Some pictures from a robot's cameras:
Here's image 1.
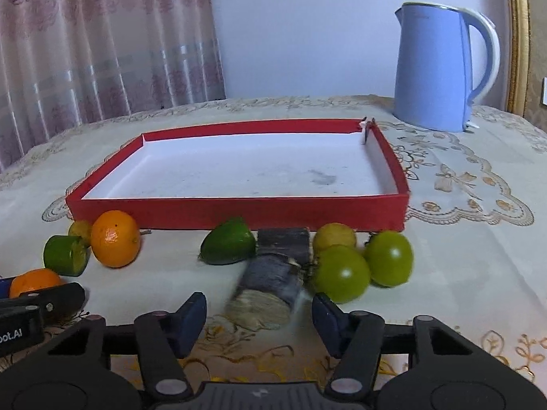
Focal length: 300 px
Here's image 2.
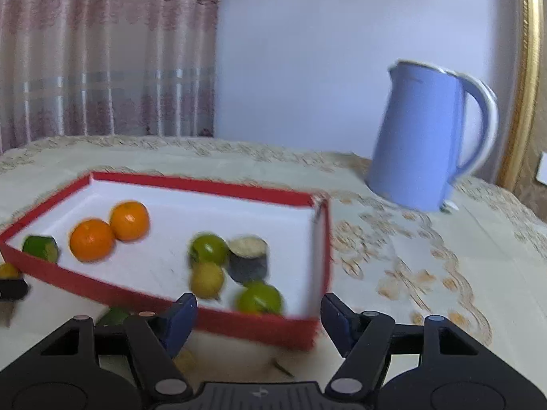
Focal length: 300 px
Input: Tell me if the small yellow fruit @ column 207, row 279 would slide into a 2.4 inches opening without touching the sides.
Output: yes
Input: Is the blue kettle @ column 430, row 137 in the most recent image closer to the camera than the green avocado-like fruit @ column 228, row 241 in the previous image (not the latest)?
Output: no
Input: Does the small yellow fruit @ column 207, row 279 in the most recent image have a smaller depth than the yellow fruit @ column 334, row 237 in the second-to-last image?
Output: no
